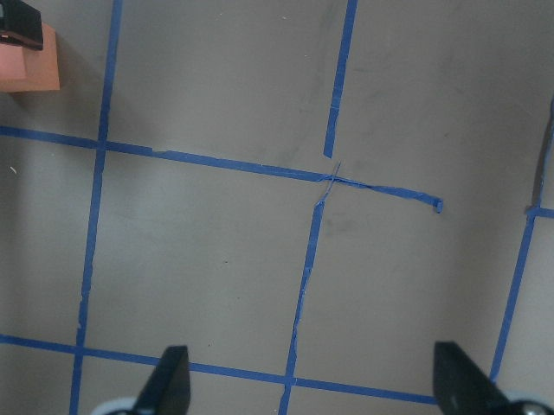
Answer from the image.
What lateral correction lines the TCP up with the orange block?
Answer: 24.2 cm to the left
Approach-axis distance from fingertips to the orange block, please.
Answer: roughly 21.9 cm
